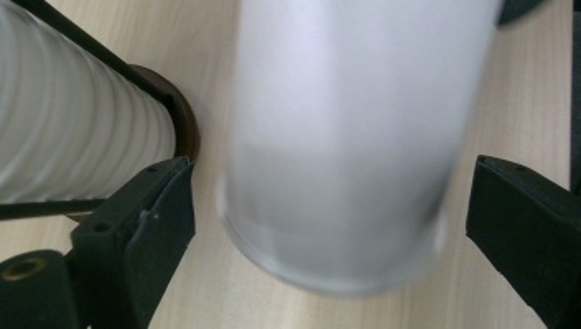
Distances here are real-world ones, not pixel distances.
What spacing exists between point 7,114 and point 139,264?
3.38 inches

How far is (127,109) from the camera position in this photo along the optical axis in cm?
17.7

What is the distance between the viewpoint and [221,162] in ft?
0.759

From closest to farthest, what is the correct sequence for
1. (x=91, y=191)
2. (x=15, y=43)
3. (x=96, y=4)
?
(x=15, y=43) < (x=91, y=191) < (x=96, y=4)

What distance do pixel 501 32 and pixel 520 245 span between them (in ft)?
0.666

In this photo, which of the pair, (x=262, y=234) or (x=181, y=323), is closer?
(x=262, y=234)

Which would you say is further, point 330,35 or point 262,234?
point 262,234

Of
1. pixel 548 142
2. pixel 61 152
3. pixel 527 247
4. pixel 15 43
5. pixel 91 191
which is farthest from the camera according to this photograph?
pixel 548 142

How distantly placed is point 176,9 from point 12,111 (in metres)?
0.165

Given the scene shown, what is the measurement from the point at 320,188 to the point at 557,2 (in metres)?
0.236

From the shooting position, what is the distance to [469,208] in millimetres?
91

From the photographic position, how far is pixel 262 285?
217 millimetres

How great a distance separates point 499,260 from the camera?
7.6 centimetres

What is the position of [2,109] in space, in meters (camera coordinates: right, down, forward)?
(-0.092, -0.018, 0.114)

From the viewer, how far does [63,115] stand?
138 mm

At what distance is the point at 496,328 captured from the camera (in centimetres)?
19.6

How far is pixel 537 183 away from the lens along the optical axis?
6.8 centimetres

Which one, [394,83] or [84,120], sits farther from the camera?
[84,120]

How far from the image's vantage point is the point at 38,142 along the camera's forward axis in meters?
0.130

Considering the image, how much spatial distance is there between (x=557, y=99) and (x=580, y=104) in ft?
0.333

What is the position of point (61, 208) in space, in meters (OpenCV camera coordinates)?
(-0.099, 0.019, 0.156)

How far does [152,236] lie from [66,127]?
0.304ft

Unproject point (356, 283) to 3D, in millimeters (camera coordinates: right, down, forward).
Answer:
(19, 33, 101)
